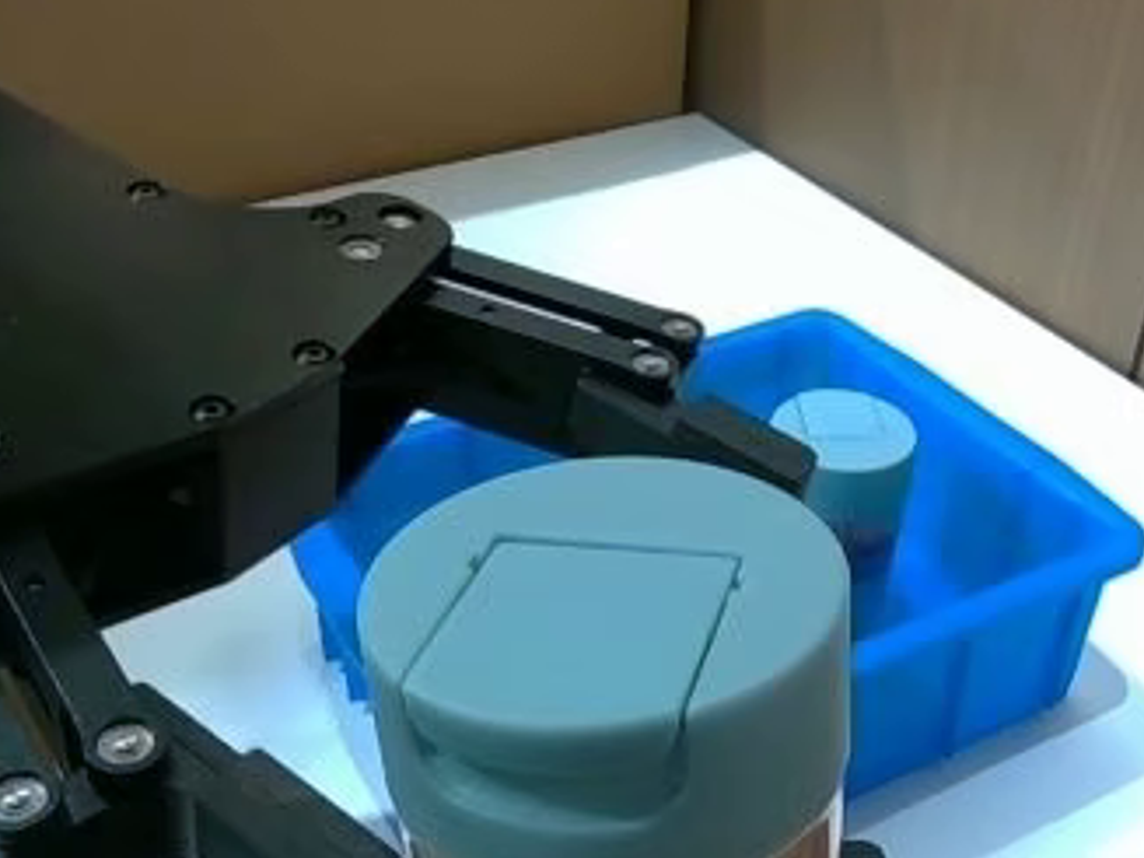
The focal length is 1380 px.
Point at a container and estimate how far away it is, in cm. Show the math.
Position in the image: (599, 639)
Edge pixels: (411, 838), (837, 815)
Apparent size = sqrt((837 - 411)^2 + (838 - 815)^2) = 427 px
Physical size ≈ 3.9 cm
Distance = focal length * physical size / apparent size = 1380 * 3.9 / 427 = 12.6 cm
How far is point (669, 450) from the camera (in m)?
0.19
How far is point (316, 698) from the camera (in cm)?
47.2
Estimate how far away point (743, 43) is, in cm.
85.0
